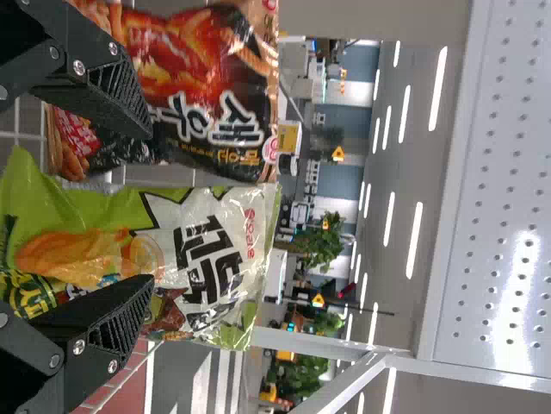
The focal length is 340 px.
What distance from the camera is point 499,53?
29.9cm

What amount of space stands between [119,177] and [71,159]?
4.3cm

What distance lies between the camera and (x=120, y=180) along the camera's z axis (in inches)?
12.23

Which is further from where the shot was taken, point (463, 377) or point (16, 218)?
point (463, 377)

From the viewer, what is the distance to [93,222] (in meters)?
0.27

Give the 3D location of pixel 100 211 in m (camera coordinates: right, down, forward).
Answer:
(-0.147, 0.006, 0.277)

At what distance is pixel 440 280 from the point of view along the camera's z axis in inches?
12.74

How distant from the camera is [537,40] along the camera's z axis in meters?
0.30

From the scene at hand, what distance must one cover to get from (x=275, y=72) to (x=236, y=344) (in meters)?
0.26

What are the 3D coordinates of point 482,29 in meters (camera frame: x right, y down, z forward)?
(0.180, -0.156, 0.298)

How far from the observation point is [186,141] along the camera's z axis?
0.28 metres

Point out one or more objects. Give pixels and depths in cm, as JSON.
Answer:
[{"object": "green bag", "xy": [207, 259], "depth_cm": 28.1}]

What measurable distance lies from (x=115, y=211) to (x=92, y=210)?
0.059 feet

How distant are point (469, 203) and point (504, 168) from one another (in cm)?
4.4

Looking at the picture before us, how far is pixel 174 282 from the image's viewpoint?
0.890 feet

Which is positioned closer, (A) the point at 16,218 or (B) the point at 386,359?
(A) the point at 16,218

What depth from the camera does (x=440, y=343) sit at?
331 millimetres
